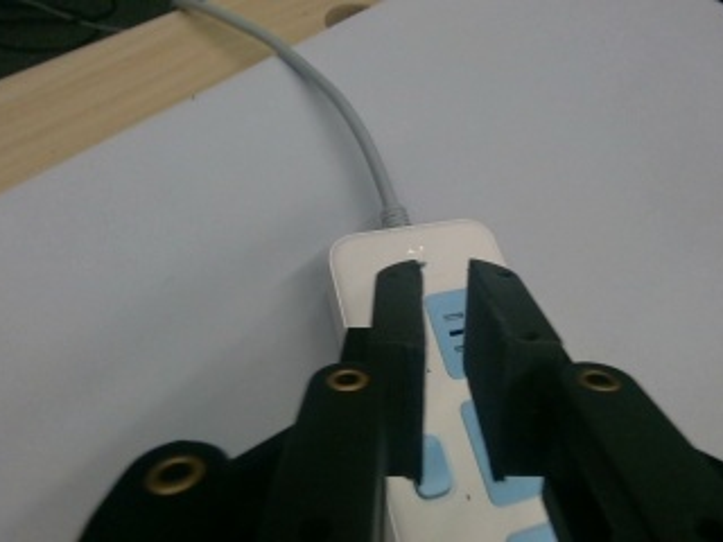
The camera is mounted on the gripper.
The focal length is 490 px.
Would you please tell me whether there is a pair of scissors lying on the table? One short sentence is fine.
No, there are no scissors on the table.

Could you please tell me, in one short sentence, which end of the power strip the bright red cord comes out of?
The cord is actually grey, and it comes out of the end farther from the gripper.

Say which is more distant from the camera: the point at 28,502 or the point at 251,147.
the point at 251,147

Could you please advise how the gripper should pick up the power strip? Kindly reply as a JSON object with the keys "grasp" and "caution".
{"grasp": "Close the jaws across the narrow width of the casing, on its two long sides", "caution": "Avoid pulling on the cord or poking anything into the outlets"}

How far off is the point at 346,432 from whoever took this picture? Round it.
~6cm

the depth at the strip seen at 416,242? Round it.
~20cm

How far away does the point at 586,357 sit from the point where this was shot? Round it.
~21cm

